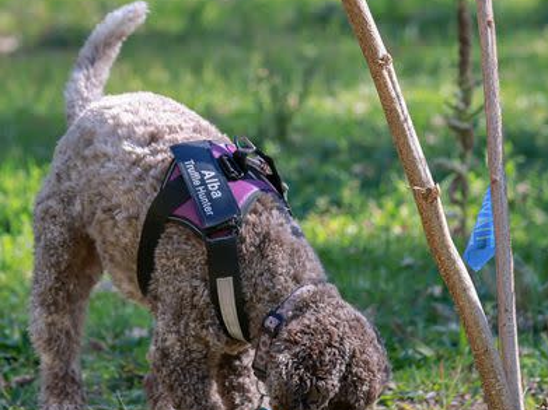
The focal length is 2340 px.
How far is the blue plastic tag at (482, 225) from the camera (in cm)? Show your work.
Endpoints: (491, 193), (466, 264)
True span: about 23.0 cm
Span in pixels = sqrt((491 - 466)^2 + (264 - 193)^2) = 75 px
Depth = focal length * true span / span in pixels = 2340 * 23.0 / 75 = 717.6 cm
